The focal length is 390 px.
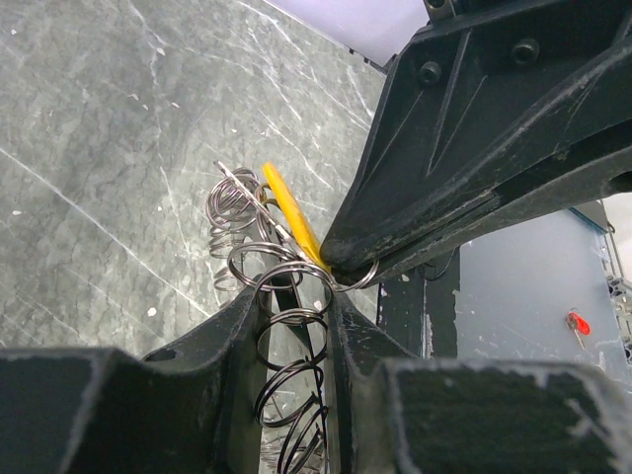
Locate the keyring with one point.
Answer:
(285, 265)

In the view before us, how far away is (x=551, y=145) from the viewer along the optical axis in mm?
92

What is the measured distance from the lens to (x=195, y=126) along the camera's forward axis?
0.416 m

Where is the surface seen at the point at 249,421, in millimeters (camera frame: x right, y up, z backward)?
(-19, -52, -109)

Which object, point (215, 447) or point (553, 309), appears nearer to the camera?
point (215, 447)

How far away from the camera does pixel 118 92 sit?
38.9 cm

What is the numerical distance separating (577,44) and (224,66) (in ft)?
1.457

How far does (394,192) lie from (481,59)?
48 mm

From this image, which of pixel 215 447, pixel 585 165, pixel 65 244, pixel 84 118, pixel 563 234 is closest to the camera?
pixel 215 447

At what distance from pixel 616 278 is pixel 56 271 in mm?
868

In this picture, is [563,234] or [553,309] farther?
[563,234]

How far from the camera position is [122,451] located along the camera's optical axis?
4.2 cm

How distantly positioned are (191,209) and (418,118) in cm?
29.4

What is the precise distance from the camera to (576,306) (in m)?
0.623

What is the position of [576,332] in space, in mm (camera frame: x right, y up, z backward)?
(406, -144, -595)

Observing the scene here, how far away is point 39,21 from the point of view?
14.94 inches

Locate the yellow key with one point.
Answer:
[290, 211]

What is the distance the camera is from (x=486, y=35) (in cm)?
11.0

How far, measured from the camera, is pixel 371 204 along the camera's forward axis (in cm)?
11.4
